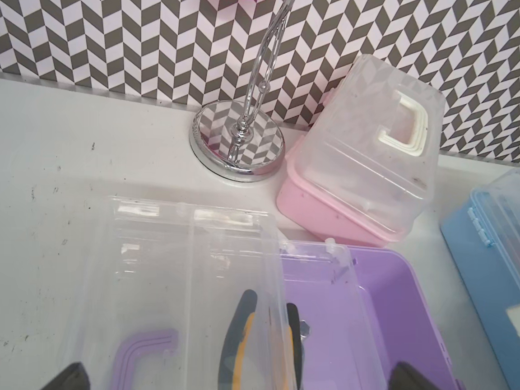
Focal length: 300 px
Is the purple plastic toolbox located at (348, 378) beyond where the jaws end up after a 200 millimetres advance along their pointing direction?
No.
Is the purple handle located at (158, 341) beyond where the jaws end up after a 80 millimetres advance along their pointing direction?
Yes.
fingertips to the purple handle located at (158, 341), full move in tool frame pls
Left: 5.7 centimetres; down: 16.5 centimetres; forward: 13.9 centimetres.
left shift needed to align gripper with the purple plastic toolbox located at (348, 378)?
No.
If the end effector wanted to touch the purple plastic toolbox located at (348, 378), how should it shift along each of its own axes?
Right: 13.5 centimetres; down: 21.5 centimetres; forward: 13.7 centimetres.
